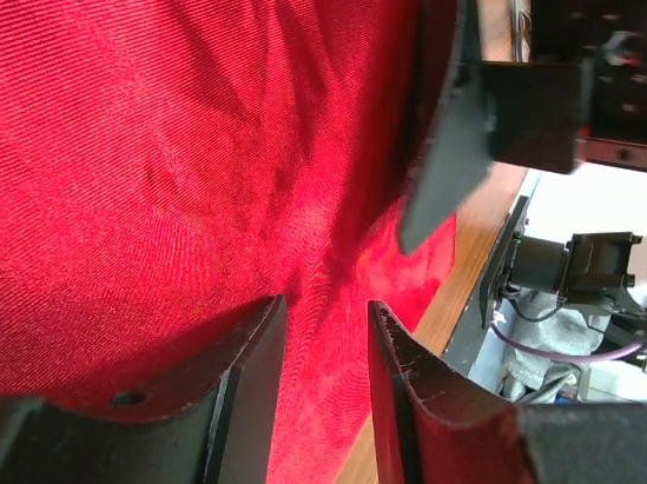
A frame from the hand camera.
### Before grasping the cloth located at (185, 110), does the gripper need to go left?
Yep.

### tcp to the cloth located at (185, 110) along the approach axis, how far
10 mm.

